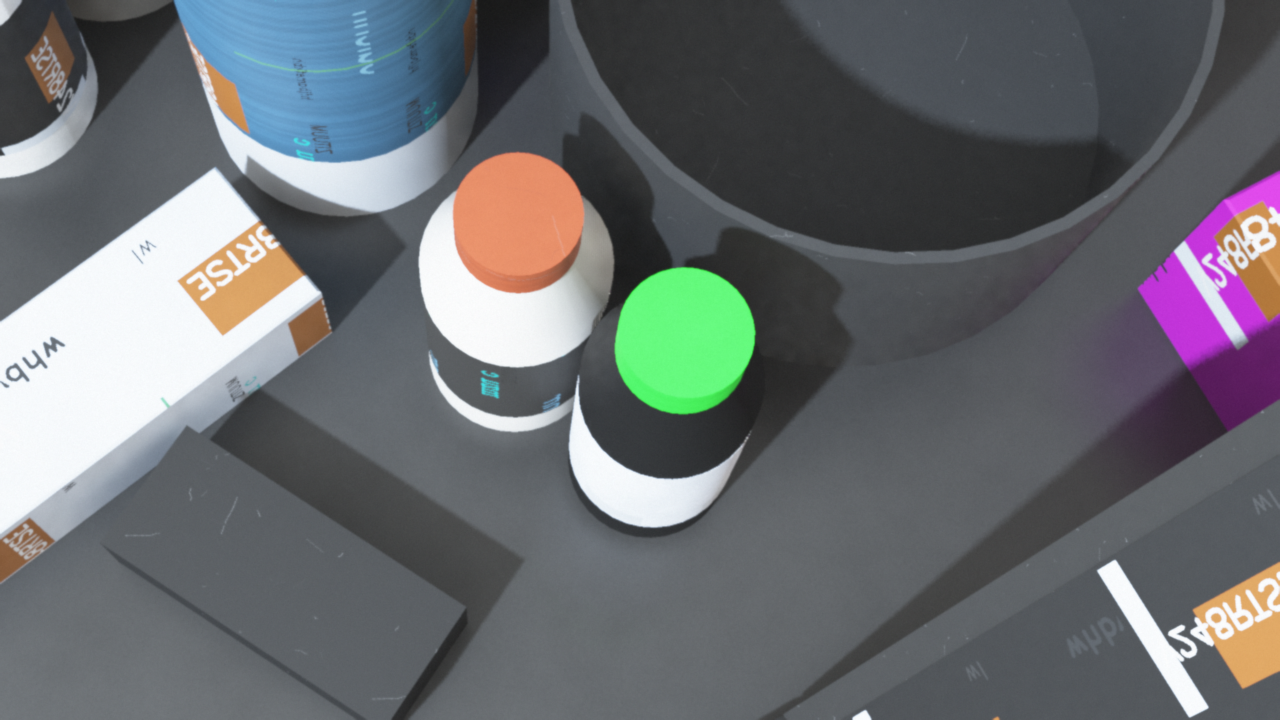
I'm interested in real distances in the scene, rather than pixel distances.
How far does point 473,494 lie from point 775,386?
0.090 meters

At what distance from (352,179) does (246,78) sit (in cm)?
6.1

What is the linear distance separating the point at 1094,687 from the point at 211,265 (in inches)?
9.71

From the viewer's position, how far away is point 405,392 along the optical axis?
1.800 feet

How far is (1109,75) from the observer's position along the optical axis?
574mm

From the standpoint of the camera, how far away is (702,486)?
49.1cm

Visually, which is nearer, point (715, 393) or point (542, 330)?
point (715, 393)

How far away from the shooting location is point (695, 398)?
432 millimetres

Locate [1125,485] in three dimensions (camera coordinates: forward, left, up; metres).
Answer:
(0.555, -0.136, -0.035)

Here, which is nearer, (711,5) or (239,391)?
(239,391)

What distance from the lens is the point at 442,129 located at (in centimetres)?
53.7

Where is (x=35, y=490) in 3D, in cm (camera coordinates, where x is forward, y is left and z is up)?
(49.7, 15.2, -3.3)

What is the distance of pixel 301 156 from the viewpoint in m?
0.522

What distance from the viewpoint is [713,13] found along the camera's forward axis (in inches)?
22.99

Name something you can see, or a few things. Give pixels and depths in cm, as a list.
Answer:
- block (286,580): 50.6 cm

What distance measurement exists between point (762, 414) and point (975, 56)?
0.419ft

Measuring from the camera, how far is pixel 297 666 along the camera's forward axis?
1.639ft

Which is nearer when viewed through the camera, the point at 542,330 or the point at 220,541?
the point at 542,330
